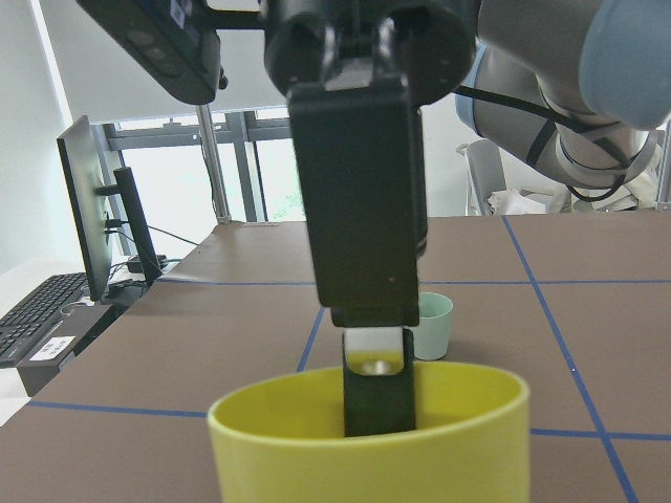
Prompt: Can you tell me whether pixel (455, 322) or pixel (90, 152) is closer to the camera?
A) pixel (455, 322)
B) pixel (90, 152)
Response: A

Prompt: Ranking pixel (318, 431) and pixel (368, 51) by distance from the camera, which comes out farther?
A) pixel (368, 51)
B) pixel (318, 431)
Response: B

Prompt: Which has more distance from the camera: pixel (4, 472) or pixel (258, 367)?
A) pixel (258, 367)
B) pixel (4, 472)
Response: A

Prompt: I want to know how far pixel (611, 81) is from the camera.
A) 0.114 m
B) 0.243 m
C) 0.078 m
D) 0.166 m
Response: B

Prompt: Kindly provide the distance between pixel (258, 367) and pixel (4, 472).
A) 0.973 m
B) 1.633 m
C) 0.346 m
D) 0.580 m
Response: C

